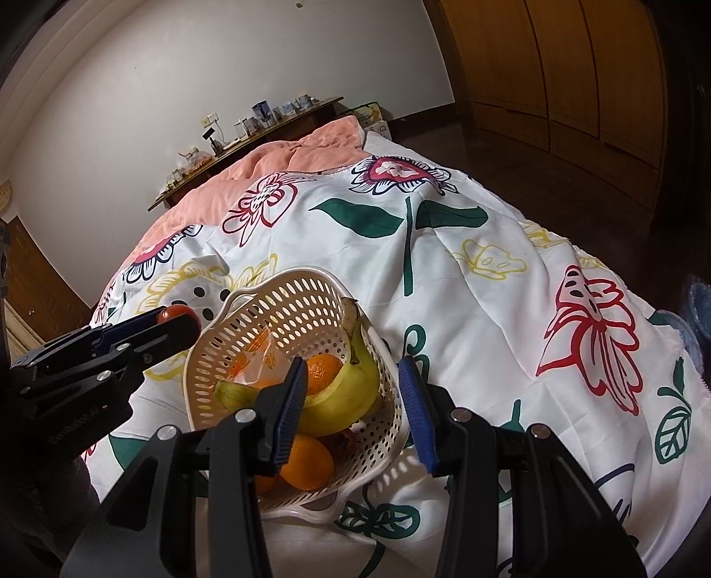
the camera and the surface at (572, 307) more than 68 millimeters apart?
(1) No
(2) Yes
2

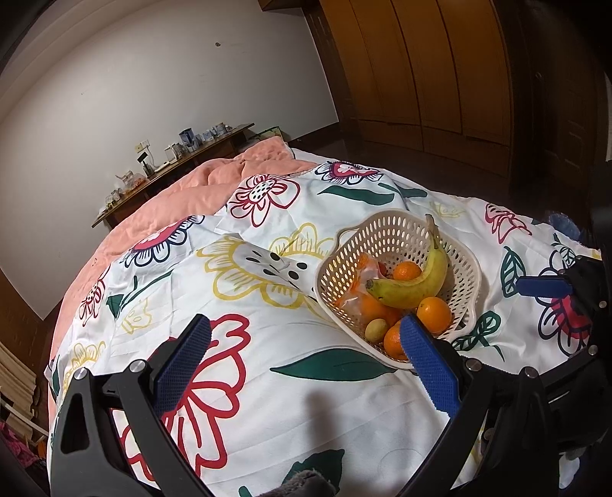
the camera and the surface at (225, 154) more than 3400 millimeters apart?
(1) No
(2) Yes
1

